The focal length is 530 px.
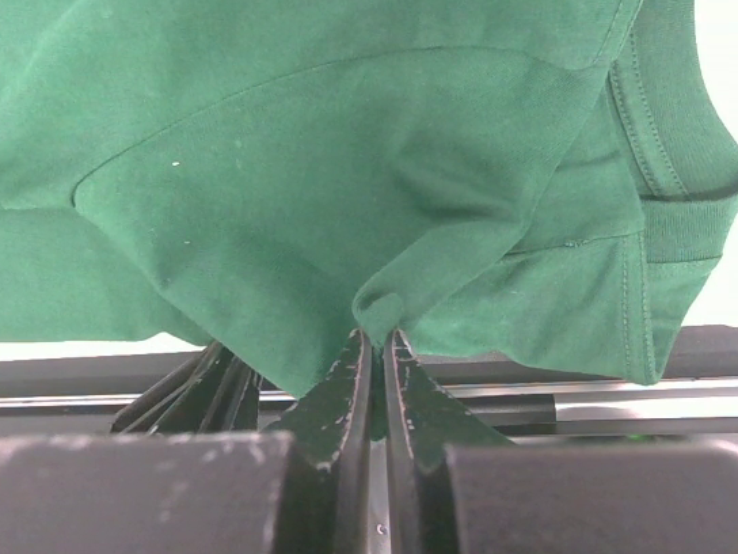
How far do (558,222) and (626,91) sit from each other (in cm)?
4.7

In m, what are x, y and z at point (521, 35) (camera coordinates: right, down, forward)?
(0.047, -0.074, 0.161)

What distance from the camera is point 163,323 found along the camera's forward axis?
247 millimetres

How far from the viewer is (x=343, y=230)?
20.2cm

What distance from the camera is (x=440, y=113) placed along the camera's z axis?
0.591 ft

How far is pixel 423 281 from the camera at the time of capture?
163 mm

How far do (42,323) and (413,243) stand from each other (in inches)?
7.33

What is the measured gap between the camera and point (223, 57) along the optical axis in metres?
0.180

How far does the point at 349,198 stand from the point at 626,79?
0.336 feet

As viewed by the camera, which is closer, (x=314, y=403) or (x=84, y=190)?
(x=314, y=403)

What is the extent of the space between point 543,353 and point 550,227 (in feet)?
0.167

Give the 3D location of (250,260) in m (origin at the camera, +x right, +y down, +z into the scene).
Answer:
(-0.044, -0.006, 0.198)

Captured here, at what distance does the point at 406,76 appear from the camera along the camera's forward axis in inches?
7.01

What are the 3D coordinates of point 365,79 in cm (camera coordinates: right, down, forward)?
(-0.1, -6.7, 18.0)

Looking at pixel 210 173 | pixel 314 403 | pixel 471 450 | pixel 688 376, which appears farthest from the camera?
pixel 688 376

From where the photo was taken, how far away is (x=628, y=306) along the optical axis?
18.4 centimetres

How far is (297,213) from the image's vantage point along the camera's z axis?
0.203 metres

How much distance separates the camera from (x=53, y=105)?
7.58 inches

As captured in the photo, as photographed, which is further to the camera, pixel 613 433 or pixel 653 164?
pixel 613 433

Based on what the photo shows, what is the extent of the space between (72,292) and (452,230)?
179 mm

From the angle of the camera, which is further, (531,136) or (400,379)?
(531,136)

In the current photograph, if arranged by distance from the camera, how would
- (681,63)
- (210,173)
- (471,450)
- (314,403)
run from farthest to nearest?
(210,173) → (681,63) → (314,403) → (471,450)
